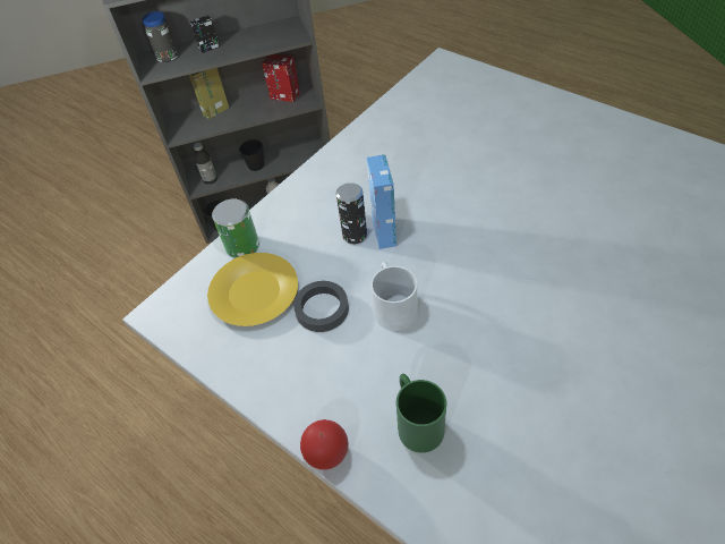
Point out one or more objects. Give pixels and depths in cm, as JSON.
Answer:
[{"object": "mug", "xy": [394, 289], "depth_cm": 114.6}, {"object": "can", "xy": [351, 213], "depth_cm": 117.6}]

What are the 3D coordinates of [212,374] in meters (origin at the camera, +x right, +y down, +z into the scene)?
(-0.275, 0.188, 1.086)

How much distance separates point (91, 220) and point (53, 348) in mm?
646

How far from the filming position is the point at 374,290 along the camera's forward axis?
1.102 meters

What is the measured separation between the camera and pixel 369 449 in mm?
976

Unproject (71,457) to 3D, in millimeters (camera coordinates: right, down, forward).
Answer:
(-935, 596, 1909)

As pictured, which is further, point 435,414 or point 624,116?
point 624,116

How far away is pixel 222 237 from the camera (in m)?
1.208

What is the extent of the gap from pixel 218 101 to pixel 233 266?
1083 millimetres

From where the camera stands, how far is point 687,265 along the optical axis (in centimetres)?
115.4

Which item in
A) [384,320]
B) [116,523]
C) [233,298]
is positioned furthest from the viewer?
[116,523]

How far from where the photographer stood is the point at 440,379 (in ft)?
3.428

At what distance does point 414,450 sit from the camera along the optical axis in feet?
3.165

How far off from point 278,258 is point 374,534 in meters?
0.930

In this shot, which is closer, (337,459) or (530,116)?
(337,459)

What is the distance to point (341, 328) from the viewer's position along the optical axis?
1.127 meters

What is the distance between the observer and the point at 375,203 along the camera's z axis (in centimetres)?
113.3

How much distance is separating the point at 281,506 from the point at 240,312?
86.2 cm
